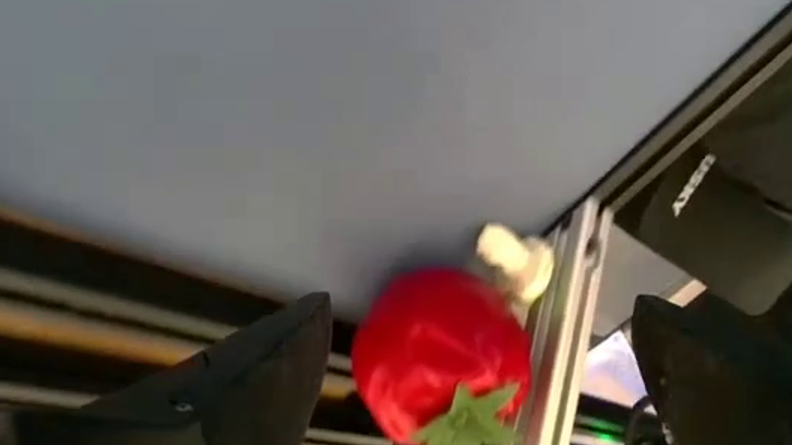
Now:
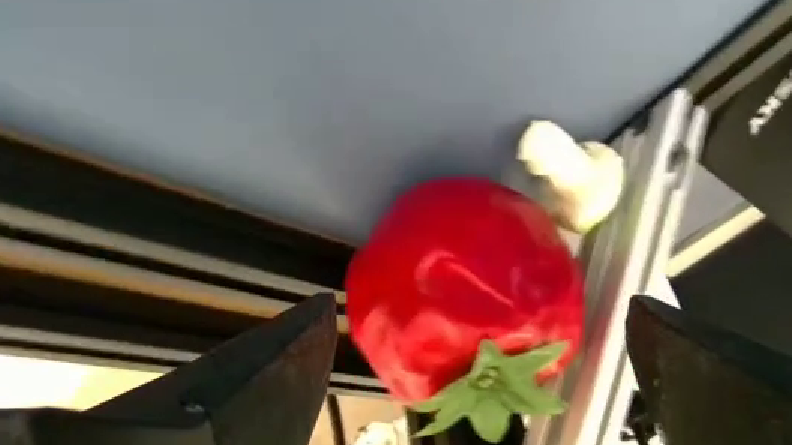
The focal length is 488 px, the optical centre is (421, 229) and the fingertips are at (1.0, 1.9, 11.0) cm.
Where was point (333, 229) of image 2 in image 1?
[340, 310]
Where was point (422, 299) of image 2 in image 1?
[412, 358]
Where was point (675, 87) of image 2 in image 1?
[591, 193]
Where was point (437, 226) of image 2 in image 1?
[421, 304]
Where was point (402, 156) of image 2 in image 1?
[393, 253]
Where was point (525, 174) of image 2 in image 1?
[483, 264]
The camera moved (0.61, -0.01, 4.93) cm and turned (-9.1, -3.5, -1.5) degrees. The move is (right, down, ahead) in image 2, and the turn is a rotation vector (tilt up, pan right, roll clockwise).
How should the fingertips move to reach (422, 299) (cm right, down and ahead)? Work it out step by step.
Match in image 1: (412, 358)
Lens distortion: small
Corrected for the turn = (412, 358) rotated by (9.1, 3.5, 1.5) degrees = (439, 278)
Shift in y = 278 − 299 = -21 px
Pixels from centre = 278 − 229 = 49 px
Depth = (focal length × move down − pixels from centre × move ahead) / shift = (488 × (-0.01) − 49 × 4.93) / (-21) = (-4.88 − 241.57) / (-21) = -246.45 / (-21) = 11.7 cm
Right of the camera = (x − centre x) × depth / focal length = (422 − 421) × 11.7 / 488 = 0.0 cm
Down from the camera = (y − centre y) × depth / focal length = (299 − 229) × 11.7 / 488 = 1.7 cm
From the fingertips = (right, down, depth) − fingertips = (0.0, 1.7, 11.7) − (1.0, 1.9, 11.0) = (-1.0, -0.2, 0.7) cm
If I closed now, would that point be between the fingertips? maybe
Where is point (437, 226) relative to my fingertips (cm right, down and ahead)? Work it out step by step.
Match in image 1: (421, 304)
Lens distortion: small
Corrected for the turn = (421, 304) rotated by (9.1, 3.5, 1.5) degrees = (450, 226)
Shift in x = 450 − 437 = 13 px
Pixels from centre = 450 − 421 = 29 px
Depth = (focal length × move right − pixels from centre × move ahead) / shift = (488 × 0.61 − 29 × 4.93) / 13 = (297.68 − 142.97) / 13 = 154.71 / 13 = 11.9 cm
Right of the camera = (x − centre x) × depth / focal length = (437 − 421) × 11.9 / 488 = 0.4 cm
Down from the camera = (y − centre y) × depth / focal length = (226 − 229) × 11.9 / 488 = -0.1 cm
From the fingertips = (right, down, depth) − fingertips = (0.4, -0.1, 11.9) − (1.0, 1.9, 11.0) = (-0.6, -2.0, 0.9) cm
If I closed now, would that point be between the fingertips? no
